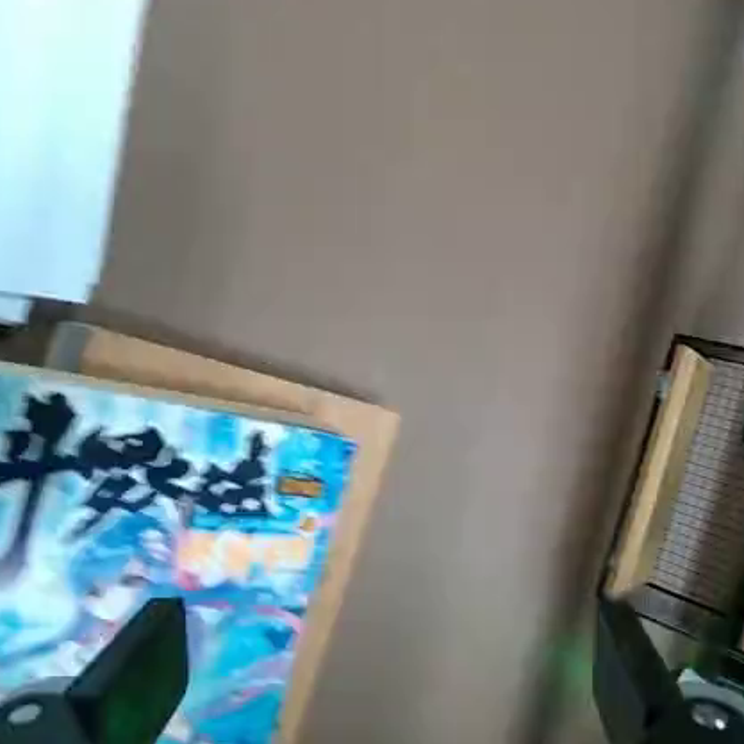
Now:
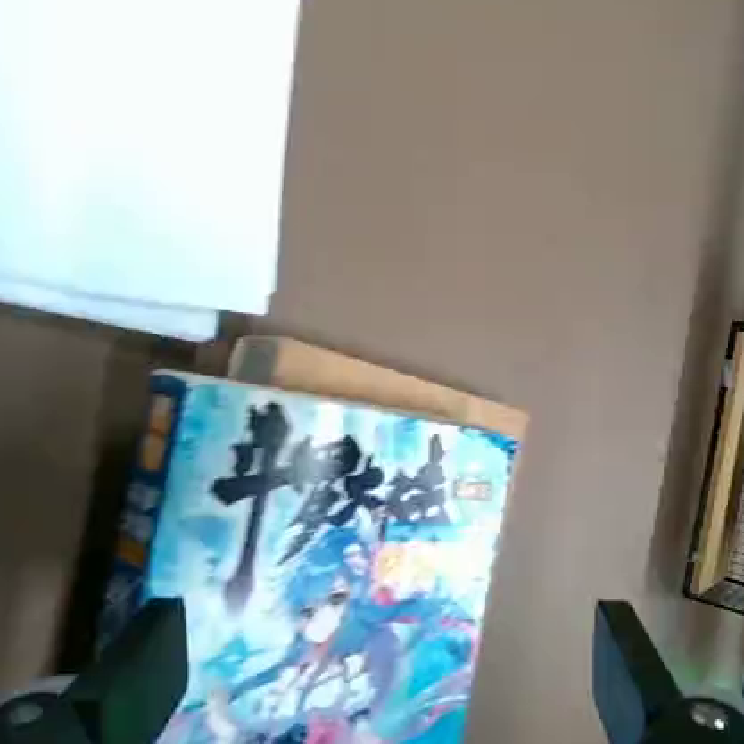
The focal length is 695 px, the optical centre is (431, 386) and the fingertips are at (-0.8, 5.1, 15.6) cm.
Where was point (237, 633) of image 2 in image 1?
[6, 607]
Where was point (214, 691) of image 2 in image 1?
out of view
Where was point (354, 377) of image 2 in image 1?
[182, 370]
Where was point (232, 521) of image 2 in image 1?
[3, 502]
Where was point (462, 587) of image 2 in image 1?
[283, 578]
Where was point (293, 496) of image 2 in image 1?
[79, 482]
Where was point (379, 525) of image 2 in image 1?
[183, 514]
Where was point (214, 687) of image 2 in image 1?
out of view
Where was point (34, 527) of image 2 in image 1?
out of view
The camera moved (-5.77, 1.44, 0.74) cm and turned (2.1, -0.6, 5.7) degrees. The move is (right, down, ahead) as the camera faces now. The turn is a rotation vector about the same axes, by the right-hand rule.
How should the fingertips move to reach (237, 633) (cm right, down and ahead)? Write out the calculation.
In image 1: (6, 607)
Lens distortion: small
Without the rotation = (6, 607) rotated by (-2.1, 0.6, -5.7) degrees = (36, 675)
Parallax in x = 36 - 237 = -201 px
Pixels from centre = 36 - 431 = -395 px
Depth = (focal length * move right - pixels from centre * move ahead) / parallax = (695 * (-5.77) - (-395) * 0.74) / (-201) = (-4010.15 - (-292.3)) / (-201) = -3717.85 / (-201) = 18.5 cm
Right of the camera = (x - centre x) * depth / focal length = (237 - 431) * 18.5 / 695 = -5.2 cm
Down from the camera = (y - centre y) * depth / focal length = (633 - 386) * 18.5 / 695 = 6.6 cm
Offset = (right, down, depth) - fingertips = (-5.2, 6.6, 18.5) - (-0.8, 5.1, 15.6) = (-4.4, 1.5, 2.9) cm
Between the fingers? no
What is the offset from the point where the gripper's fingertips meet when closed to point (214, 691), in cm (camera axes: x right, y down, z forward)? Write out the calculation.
In image 1: out of view, so can't triangulate
Depth by eye ~ 17.8 cm
Right of the camera = (x - centre x) * depth / focal length = (214 - 431) * 17.8 / 695 = -5.6 cm
Down from the camera = (y - centre y) * depth / focal length = (691 - 386) * 17.8 / 695 = 7.8 cm
Offset = (right, down, depth) - fingertips = (-5.6, 7.8, 17.8) - (-0.8, 5.1, 15.6) = (-4.8, 2.7, 2.2) cm
Between the fingers? no
